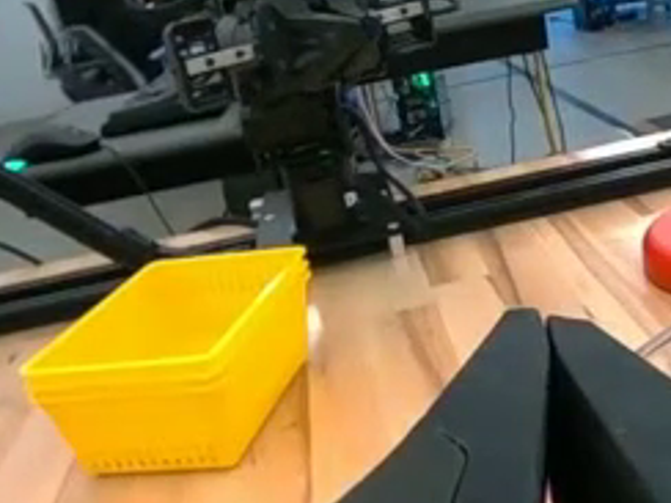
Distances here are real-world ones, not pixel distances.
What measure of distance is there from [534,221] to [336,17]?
0.984 ft

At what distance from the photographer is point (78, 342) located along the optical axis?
0.533 metres

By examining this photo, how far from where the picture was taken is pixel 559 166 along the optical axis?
82.7 centimetres

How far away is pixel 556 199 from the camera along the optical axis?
2.510 feet

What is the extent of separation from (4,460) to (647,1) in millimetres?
5511

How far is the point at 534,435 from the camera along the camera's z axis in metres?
0.072

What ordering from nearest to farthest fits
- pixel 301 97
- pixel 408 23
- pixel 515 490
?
pixel 515 490 → pixel 408 23 → pixel 301 97

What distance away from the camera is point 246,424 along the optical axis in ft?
1.645

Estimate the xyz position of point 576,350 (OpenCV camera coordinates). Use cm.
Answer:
(2.5, 1.0, 9.1)

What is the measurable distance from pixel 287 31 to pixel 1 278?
0.477 m

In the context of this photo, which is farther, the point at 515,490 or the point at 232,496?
the point at 232,496

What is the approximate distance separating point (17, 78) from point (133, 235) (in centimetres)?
536.6

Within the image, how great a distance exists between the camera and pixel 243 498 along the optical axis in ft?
1.537

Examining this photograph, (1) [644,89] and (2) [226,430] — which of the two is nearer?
(2) [226,430]

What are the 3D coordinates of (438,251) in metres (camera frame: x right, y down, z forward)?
(0.088, 0.000, 0.737)

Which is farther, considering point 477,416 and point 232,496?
point 232,496

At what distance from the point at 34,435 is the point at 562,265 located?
37.4 centimetres

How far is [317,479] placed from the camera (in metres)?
0.467

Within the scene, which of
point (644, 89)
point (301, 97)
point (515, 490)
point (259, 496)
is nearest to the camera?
point (515, 490)

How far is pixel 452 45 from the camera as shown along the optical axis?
110.4 cm

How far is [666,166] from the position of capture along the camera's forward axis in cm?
76.1

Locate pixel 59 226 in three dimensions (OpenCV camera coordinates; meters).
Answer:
(-0.219, -0.022, 0.760)

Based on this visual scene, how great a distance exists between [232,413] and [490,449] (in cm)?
42.4
